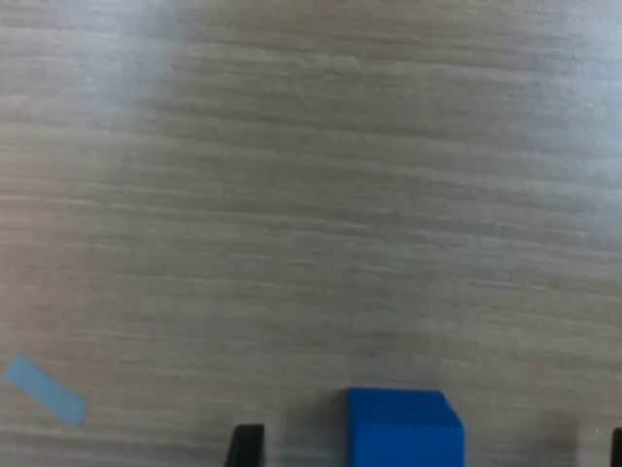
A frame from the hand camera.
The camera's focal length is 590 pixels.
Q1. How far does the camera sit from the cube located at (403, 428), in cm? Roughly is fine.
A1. about 14 centimeters

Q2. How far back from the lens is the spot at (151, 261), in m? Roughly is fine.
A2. about 0.16 meters

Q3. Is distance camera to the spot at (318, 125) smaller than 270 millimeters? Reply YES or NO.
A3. YES

